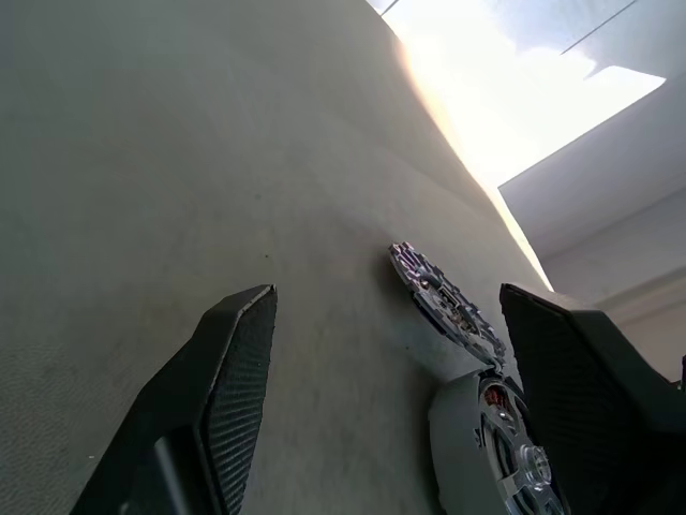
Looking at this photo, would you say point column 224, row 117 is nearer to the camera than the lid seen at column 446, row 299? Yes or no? yes
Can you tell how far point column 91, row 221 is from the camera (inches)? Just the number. 5.0
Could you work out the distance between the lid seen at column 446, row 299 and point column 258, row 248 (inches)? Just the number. 4.7
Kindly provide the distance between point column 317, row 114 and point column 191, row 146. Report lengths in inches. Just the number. 5.9
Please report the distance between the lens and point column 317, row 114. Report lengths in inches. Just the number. 12.2
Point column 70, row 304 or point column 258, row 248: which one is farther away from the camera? point column 258, row 248
